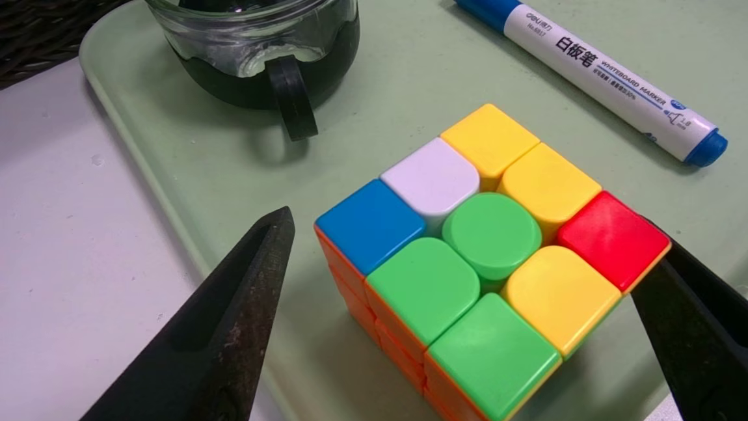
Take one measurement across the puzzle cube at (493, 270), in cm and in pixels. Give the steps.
Real span ≈ 5.4 cm
Edges: (389, 169), (575, 350)
Span in the image = √((575 − 389)² + (350 − 169)²) = 260 px
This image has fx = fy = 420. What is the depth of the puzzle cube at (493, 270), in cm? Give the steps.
Distance from the camera = focal length × real span / span in the image = 420 × 5.4 / 260 = 8.7 cm
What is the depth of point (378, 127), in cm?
17.8
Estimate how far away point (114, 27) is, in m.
0.195
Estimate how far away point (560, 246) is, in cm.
9.0
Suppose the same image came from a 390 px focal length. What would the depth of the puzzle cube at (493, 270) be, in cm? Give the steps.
Distance from the camera = focal length × real span / span in the image = 390 × 5.4 / 260 = 8.1 cm
